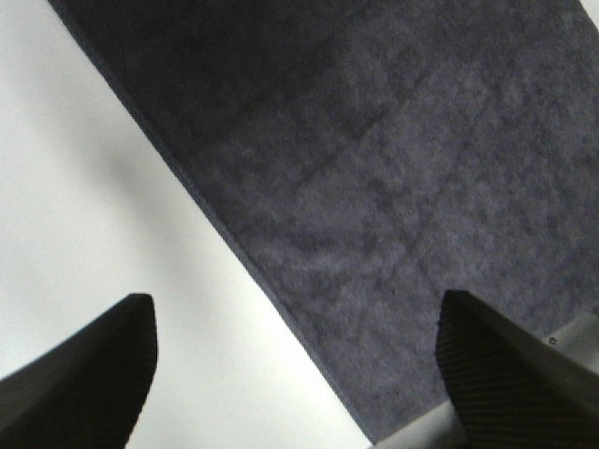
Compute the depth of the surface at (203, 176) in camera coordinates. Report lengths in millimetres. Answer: 265
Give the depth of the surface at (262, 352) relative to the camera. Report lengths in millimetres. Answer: 297
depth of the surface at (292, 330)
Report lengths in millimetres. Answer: 299
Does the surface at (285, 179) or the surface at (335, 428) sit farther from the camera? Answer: surface at (335, 428)
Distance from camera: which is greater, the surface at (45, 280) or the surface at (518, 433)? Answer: surface at (45, 280)
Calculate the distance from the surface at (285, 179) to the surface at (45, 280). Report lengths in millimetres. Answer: 144
